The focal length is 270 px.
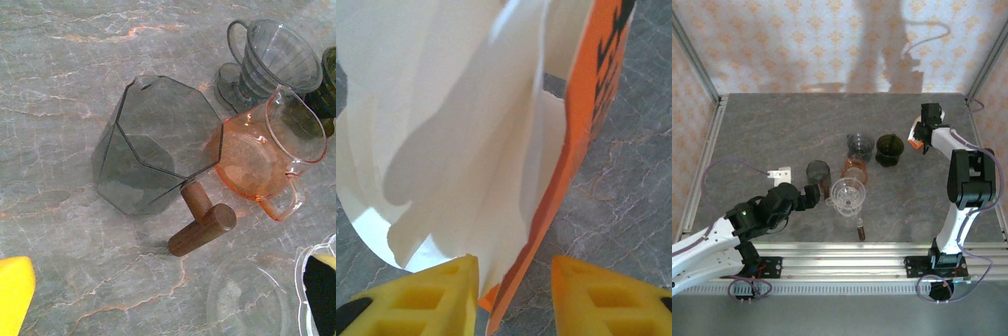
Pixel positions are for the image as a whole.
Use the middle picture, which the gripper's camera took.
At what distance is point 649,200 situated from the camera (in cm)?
15.6

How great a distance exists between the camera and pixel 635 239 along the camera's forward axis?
0.15 metres

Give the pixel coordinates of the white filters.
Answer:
(449, 126)

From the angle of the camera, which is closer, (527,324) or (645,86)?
(527,324)

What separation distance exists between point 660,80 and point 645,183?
0.225 ft

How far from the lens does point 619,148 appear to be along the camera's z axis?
0.536 ft

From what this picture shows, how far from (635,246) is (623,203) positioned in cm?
2.5

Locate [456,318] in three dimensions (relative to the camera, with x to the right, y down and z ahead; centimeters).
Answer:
(-1.1, 3.4, 6.2)

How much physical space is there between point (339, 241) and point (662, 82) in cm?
22.3

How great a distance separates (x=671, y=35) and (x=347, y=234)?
243 mm

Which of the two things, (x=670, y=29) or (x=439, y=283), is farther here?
(x=670, y=29)

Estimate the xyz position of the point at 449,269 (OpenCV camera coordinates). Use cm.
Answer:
(-1.6, 3.0, 8.0)

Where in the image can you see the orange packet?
(596, 91)

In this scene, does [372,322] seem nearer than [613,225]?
Yes

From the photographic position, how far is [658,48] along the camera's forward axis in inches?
6.89

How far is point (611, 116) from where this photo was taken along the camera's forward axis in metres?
0.17

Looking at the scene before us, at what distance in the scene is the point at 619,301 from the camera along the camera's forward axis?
0.231ft

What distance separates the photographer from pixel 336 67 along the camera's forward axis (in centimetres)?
19.3

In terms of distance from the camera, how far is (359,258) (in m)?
0.16
